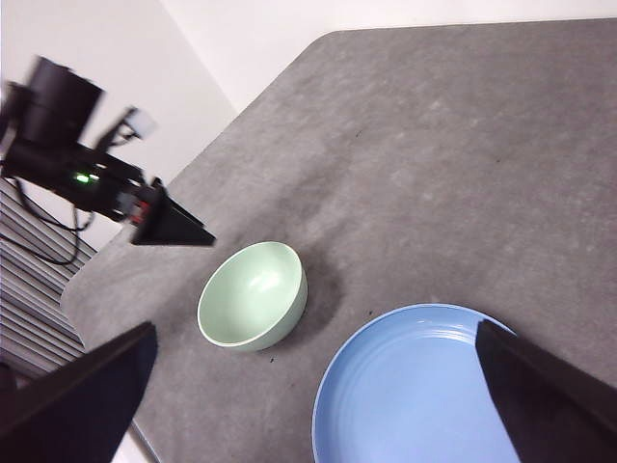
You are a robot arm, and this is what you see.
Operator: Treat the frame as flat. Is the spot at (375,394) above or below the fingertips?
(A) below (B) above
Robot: A
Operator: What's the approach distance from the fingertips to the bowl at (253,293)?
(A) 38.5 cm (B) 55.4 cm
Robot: A
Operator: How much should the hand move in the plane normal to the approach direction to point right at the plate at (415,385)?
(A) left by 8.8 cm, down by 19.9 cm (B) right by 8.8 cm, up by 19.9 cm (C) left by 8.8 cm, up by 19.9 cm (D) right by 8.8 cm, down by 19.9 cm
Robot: D
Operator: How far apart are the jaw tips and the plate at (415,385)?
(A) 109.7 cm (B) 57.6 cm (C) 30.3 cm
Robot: C
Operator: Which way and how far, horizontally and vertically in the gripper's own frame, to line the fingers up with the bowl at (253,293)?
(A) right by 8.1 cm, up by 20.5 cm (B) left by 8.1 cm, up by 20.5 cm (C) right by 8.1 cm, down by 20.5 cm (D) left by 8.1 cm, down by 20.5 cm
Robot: D
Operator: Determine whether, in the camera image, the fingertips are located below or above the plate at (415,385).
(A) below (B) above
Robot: B
